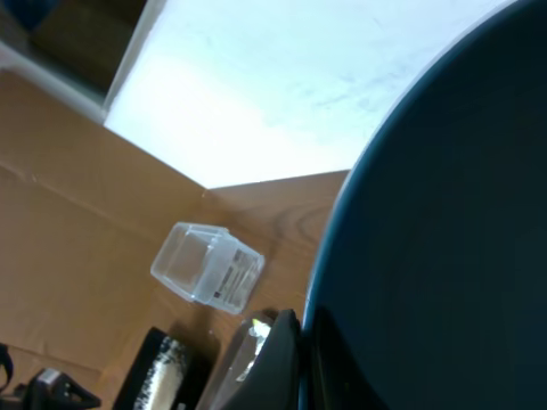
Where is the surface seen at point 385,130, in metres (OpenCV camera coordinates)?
(0.030, -0.020, 0.096)

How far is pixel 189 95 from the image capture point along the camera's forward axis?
63.6 cm

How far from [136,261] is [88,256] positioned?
125 mm

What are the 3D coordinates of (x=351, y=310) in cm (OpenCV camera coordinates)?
(2.3, 3.1, 10.9)

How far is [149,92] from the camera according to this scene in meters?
0.710

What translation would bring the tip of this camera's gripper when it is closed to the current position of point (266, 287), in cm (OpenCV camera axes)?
(-1.6, 10.5, 53.2)

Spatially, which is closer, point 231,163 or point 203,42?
point 203,42

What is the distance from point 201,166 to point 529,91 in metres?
0.941

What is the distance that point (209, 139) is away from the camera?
2.572ft

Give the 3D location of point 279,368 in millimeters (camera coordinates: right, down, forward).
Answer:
(1, 28, 63)

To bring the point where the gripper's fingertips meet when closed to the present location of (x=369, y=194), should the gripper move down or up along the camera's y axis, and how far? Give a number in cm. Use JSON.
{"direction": "up", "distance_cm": 3.7}

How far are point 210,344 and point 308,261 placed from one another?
0.260 meters

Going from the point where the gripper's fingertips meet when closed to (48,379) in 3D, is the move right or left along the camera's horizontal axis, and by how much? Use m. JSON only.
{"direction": "left", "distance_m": 0.362}

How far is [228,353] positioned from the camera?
594 millimetres

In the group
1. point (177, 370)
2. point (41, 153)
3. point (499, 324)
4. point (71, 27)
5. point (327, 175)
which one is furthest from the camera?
point (41, 153)

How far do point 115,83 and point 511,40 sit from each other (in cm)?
82.8

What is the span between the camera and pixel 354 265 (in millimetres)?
107

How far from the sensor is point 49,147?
1007mm

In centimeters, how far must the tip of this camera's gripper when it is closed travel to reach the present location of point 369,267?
3.2

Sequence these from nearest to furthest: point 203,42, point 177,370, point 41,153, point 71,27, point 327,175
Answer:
1. point 203,42
2. point 327,175
3. point 177,370
4. point 71,27
5. point 41,153

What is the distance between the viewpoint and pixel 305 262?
572mm

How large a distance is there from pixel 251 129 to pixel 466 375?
56.4 centimetres

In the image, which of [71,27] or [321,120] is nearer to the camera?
[321,120]

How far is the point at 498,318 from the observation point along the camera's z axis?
4.81 inches

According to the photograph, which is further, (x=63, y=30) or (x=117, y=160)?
(x=117, y=160)

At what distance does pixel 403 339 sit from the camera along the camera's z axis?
115mm

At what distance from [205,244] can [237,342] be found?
0.353 m
